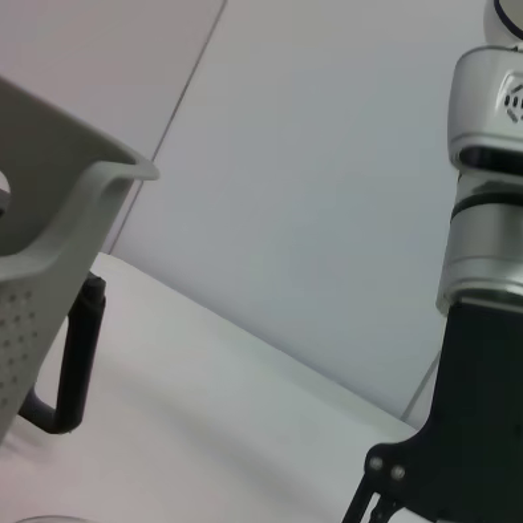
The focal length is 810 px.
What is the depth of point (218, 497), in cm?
52.2
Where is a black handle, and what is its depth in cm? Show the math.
Pixel: (86, 312)
Opposite edges: (42, 430), (105, 306)
Apparent size = √((105 - 42)² + (430 - 306)²) = 139 px
Actual size ≈ 8.1 cm
Depth = focal length × actual size / apparent size = 810 × 8.1 / 139 = 47.2 cm
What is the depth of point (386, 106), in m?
0.866
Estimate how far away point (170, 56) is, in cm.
89.5
